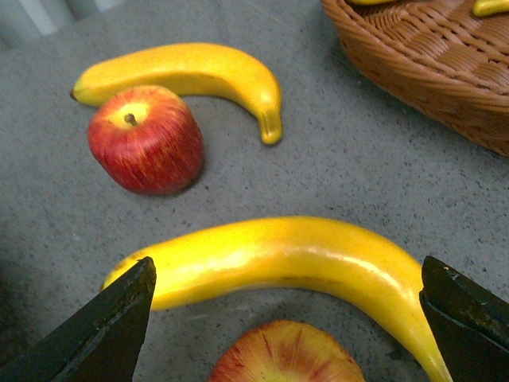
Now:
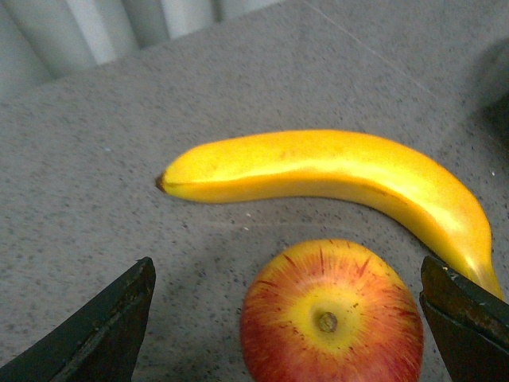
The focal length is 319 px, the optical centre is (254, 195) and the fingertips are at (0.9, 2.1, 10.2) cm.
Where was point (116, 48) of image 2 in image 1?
[54, 21]
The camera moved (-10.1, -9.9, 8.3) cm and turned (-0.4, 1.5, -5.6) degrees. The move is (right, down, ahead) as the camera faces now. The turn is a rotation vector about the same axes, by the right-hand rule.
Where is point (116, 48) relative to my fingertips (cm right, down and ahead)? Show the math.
Match in image 1: (54, 21)
Lens distortion: small
Without the rotation = (54, 21) rotated by (0.4, -1.5, 5.6) degrees = (60, -4)
Shift in x = 60 - 116 = -56 px
Pixels from centre = 60 - 254 = -194 px
Depth = (focal length * move right - pixels from centre * move ahead) / shift = (319 * (-10.1) - (-194) * 8.3) / (-56) = (-3221.9 - (-1610.2)) / (-56) = -1611.7 / (-56) = 28.8 cm
Right of the camera ≈ -12.6 cm
Down from the camera ≈ -13.5 cm
Offset = (right, down, depth) - fingertips = (-12.6, -13.5, 28.8) - (0.9, 2.1, 10.2) = (-13.5, -15.6, 18.6) cm
If I closed now, would that point be between the fingertips? no
